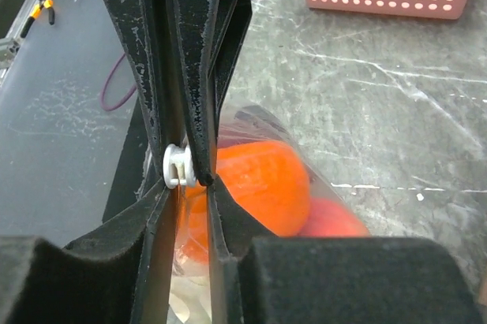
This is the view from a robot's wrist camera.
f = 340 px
the slider seen at (177, 166) fingertip range: 0.033 meters
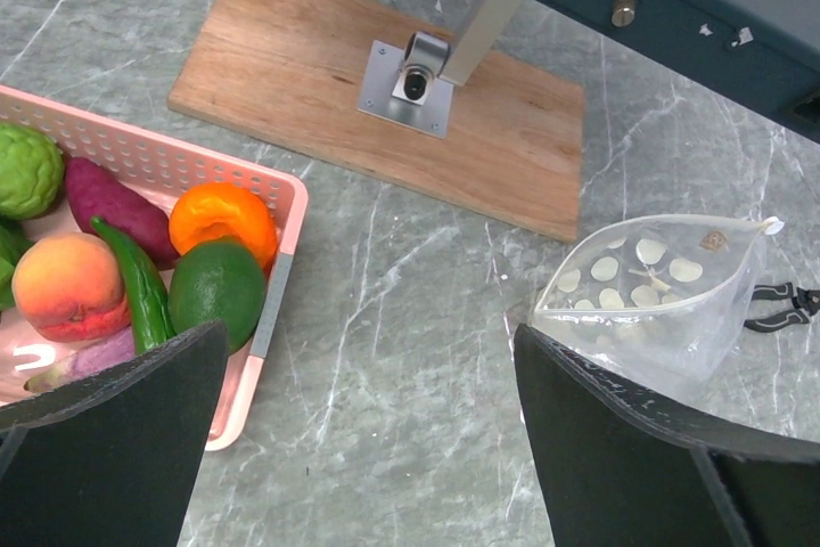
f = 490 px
the fake food seen at (68, 285) fingertip range: 0.267 meters
